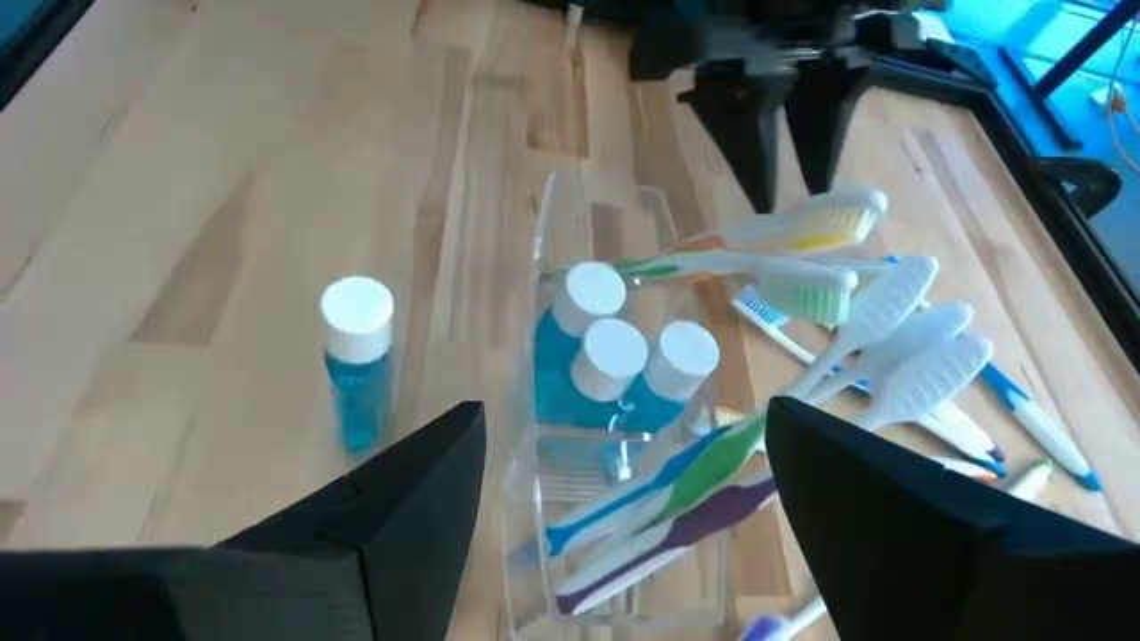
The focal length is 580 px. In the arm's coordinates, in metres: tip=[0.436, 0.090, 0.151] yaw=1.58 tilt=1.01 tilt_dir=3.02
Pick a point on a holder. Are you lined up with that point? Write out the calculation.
Holder: pixel (622, 419)
Where the gripper would land if lowered straight down: (531, 590)
Offset right in the picture ≈ 0.020 m
Offset up in the picture ≈ 0.041 m
Picture right, in the arm's axes = (cos(yaw), sin(yaw)) = (cos(1.58), sin(1.58)) = (-0.009, 1.000)
Picture up, in the arm's axes = (-sin(yaw), cos(yaw)) = (-1.000, -0.009)
Move = offset right * picture right + offset up * picture up = 0.020 * (-0.009, 1.000) + 0.041 * (-1.000, -0.009) = (-0.041, 0.020) m
Target = tip + move = (0.436, 0.090) + (-0.041, 0.020) = (0.395, 0.110) m
Length of the move = sqrt((-0.041)^2 + 0.020^2) = 0.046 m
Lined up (within 0.02 m)? 0.046 >= 0.02, so no
